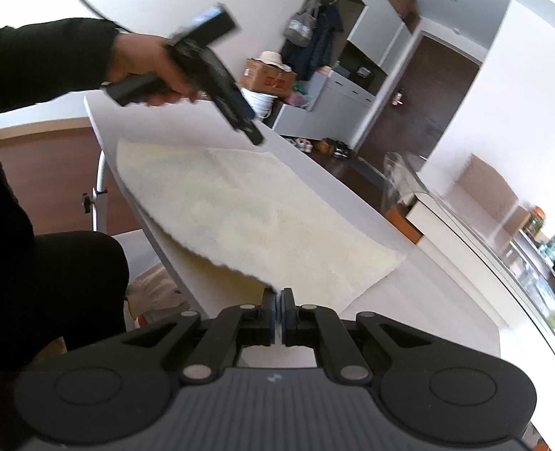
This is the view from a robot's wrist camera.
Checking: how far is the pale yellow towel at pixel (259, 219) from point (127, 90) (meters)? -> 0.233 m
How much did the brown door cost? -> Can't tell from the photo.
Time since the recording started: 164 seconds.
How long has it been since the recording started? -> It has been 164 seconds since the recording started.
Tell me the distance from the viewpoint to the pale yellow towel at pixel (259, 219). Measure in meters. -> 0.252 m
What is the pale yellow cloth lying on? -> The white table.
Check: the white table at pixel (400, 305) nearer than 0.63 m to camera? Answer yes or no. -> Yes
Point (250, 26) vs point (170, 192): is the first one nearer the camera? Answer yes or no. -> No
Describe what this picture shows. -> A black gripper reaches over a pale yellow cloth spread on a white table, while a person in dark clothing holds a black device nearby in a room with a brown door.
